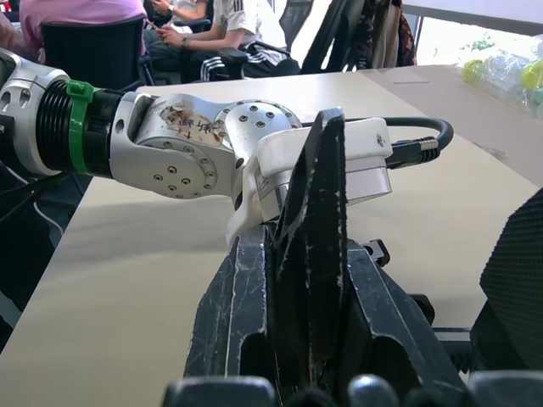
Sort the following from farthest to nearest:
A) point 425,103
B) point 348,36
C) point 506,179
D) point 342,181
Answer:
point 348,36 → point 425,103 → point 506,179 → point 342,181

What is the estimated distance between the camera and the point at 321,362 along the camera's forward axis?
67 millimetres

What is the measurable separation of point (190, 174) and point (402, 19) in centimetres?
88.6

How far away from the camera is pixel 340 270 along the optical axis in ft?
0.21

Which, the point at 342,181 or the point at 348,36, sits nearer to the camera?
the point at 342,181

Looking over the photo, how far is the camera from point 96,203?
0.958 feet

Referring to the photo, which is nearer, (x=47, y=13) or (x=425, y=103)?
(x=425, y=103)

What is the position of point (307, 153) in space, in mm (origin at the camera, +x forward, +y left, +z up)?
(67, -7, 10)

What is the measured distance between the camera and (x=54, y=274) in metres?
0.23

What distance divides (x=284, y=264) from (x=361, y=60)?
0.94 meters

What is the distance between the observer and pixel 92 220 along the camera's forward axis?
0.27 metres

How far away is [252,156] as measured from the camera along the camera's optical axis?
13.9cm

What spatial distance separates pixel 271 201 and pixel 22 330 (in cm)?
17.8

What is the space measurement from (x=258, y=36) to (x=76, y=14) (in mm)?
926

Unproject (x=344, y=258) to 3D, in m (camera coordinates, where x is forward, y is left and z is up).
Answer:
(0.063, -0.014, -0.011)

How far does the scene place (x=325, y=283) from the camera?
63 millimetres

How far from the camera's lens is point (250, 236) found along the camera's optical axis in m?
0.08
